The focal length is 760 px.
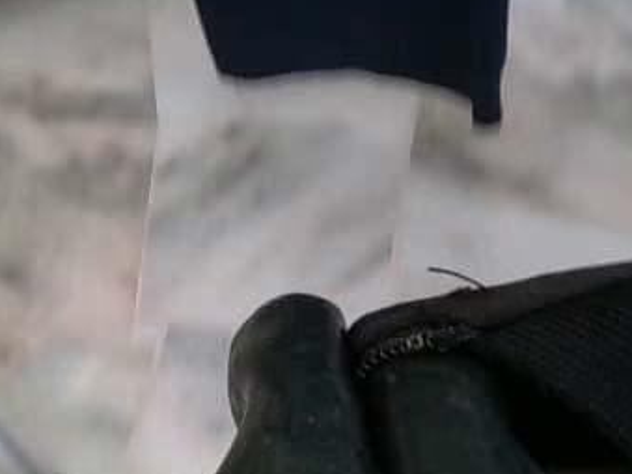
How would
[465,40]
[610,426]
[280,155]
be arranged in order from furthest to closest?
[280,155]
[465,40]
[610,426]

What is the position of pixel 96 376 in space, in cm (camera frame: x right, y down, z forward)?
(-25.1, 16.0, 83.7)

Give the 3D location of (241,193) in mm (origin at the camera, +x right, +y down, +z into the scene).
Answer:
(-95, -52, 958)

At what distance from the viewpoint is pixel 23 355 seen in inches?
34.05

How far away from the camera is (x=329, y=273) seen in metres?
0.872

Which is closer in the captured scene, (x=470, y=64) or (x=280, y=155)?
(x=470, y=64)

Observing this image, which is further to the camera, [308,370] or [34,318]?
[34,318]

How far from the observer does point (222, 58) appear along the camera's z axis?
2.964 feet

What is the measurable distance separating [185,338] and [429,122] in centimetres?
41.6

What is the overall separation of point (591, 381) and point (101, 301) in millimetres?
867

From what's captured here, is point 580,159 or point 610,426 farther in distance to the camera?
point 580,159

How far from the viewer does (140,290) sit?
35.18 inches

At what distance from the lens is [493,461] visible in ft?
0.201

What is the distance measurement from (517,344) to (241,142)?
0.945 m

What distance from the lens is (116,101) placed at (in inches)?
42.80

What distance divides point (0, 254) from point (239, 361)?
951 millimetres

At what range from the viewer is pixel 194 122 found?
1041 millimetres

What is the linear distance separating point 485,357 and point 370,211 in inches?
33.03

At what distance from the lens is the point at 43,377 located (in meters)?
0.845

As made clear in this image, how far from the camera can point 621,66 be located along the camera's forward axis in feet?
3.263

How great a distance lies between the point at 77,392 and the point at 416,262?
1.357ft

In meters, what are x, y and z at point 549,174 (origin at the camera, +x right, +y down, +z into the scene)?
(0.278, -0.072, 0.915)

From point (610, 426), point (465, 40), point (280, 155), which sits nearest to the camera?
point (610, 426)
